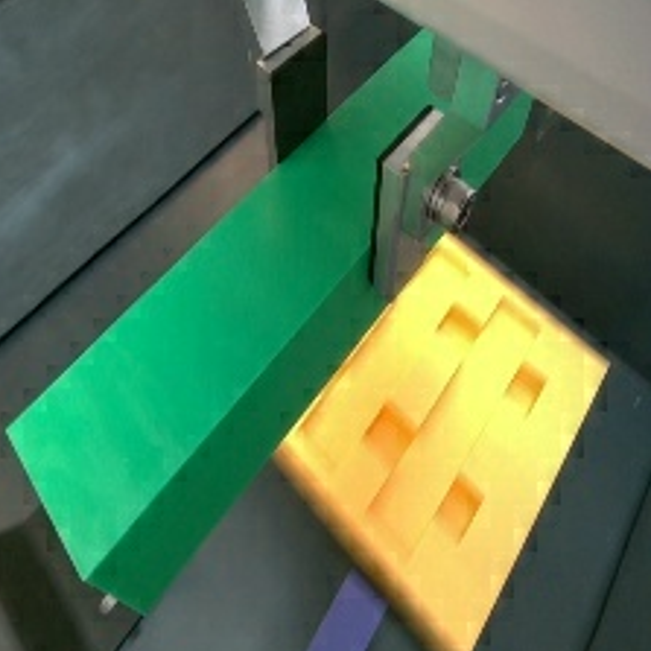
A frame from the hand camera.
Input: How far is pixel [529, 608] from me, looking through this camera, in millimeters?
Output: 370
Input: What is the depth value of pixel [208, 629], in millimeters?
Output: 361
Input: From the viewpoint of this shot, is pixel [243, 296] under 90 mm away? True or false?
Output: false
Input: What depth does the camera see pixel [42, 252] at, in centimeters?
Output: 47.5
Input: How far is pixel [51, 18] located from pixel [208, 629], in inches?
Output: 19.1
